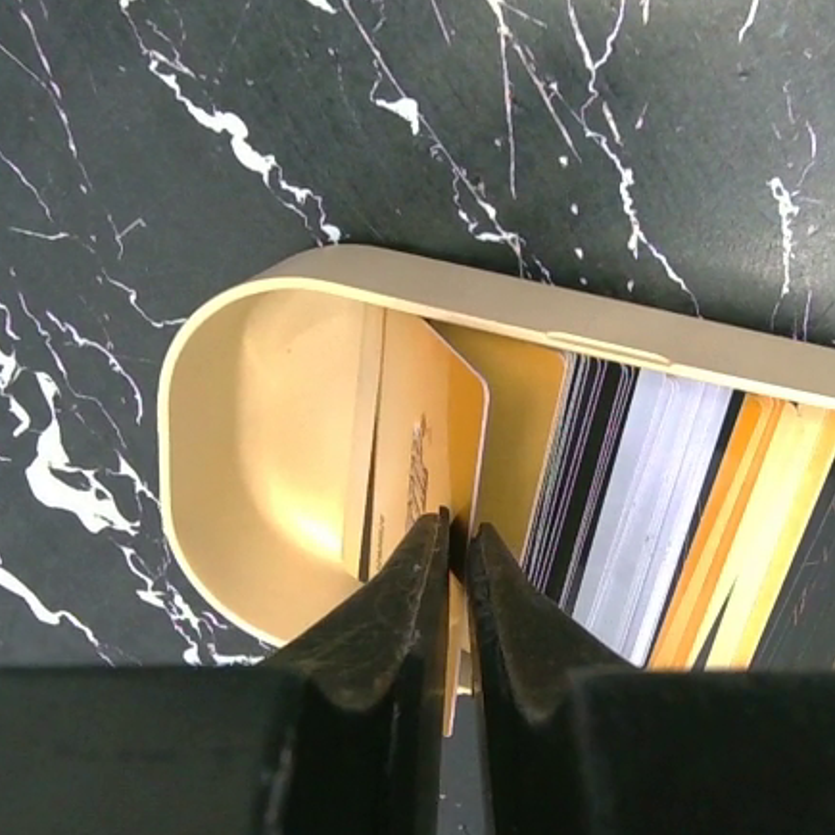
Q1. Tell me the gap between the fingertips and the tan tray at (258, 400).
A1. Around 8.6 centimetres to the tan tray.

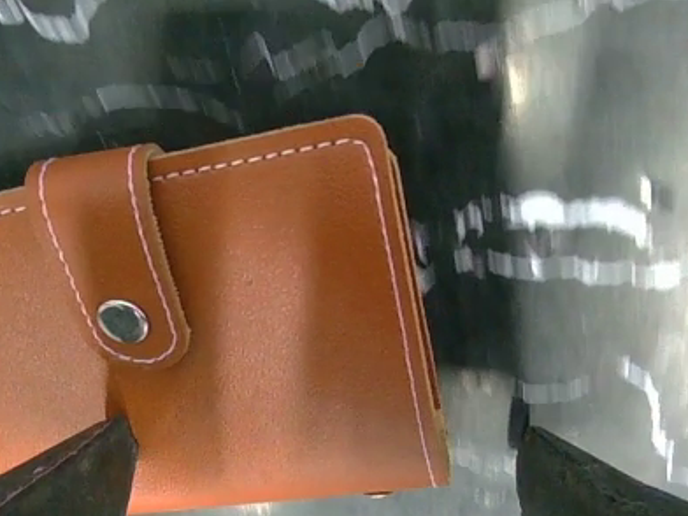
Q2. Tell me the gap between the fingertips and the tan leather wallet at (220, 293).
A2. Around 4.2 centimetres to the tan leather wallet.

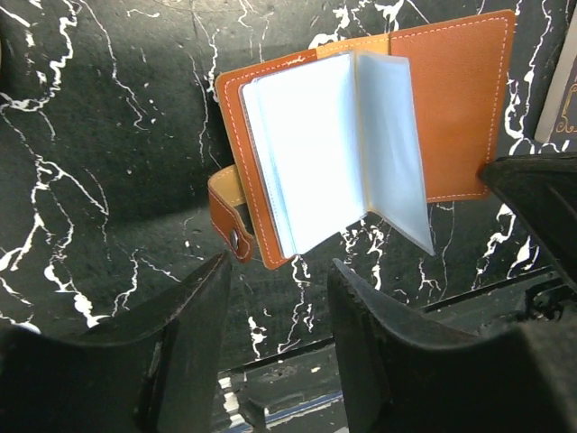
Q3. Tell me the gap between the fingertips and the dark book at (557, 122).
A3. Around 22.7 centimetres to the dark book at (557, 122).

